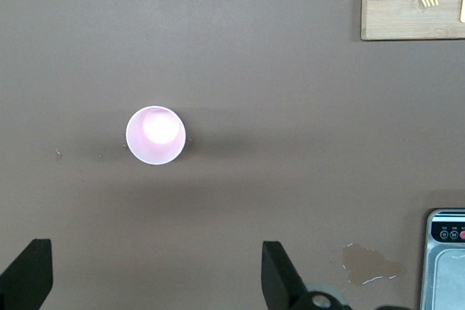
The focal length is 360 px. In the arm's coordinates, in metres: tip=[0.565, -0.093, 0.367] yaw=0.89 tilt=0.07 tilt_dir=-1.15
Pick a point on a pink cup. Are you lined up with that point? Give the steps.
Pink cup: pixel (154, 133)
Spot straight below the gripper: (182, 117)
Offset right in the picture ≈ -0.041 m
Offset up in the picture ≈ -0.021 m
Picture right, in the arm's axes = (cos(yaw), sin(yaw)) = (cos(0.89), sin(0.89)) = (0.629, 0.777)
Picture up, in the arm's axes = (-sin(yaw), cos(yaw)) = (-0.777, 0.629)
Move = offset right × picture right + offset up × picture up = -0.041 × (0.629, 0.777) + (-0.021) × (-0.777, 0.629) = (-0.009, -0.045) m
Goal = tip + move = (0.565, -0.093) + (-0.009, -0.045) = (0.556, -0.138) m
Length of the move = √((-0.009)² + (-0.045)²) = 0.046 m
Lined up (within 0.02 m)? 0.046 ≥ 0.02, so no
